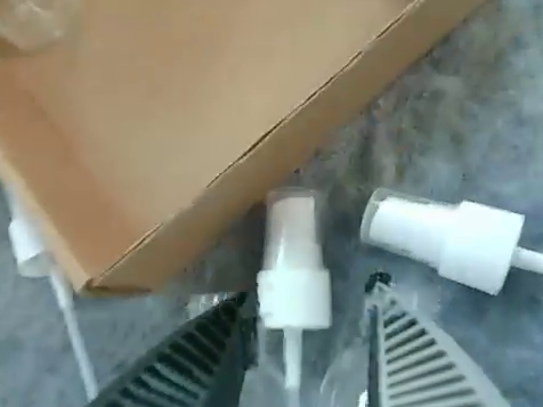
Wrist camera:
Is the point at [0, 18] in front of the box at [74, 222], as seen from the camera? No.
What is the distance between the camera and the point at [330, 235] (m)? 0.166 m.
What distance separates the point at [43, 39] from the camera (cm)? 20.6 cm.
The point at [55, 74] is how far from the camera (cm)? 20.4 cm.
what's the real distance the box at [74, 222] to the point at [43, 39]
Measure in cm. 9.3 cm.
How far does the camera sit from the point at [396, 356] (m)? 0.100 m.
